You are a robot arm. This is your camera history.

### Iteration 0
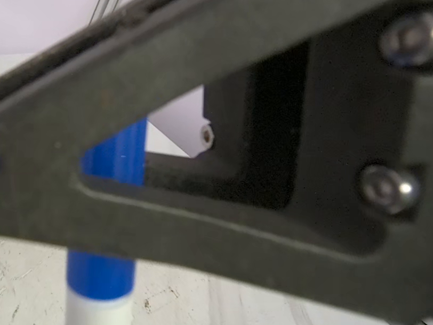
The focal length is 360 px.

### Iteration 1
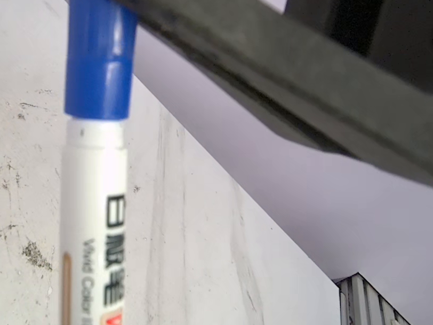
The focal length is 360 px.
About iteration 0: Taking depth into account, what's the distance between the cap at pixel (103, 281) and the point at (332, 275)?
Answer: 38 mm
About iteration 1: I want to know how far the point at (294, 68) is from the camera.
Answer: 70 mm
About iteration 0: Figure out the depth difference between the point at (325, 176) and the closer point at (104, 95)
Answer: 28 mm
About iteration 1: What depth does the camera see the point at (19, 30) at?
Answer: 400 mm
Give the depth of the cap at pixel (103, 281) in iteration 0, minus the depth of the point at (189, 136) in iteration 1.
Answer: -494 mm
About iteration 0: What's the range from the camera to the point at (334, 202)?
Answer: 75 mm
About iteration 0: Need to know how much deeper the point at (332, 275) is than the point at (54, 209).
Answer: 20 mm
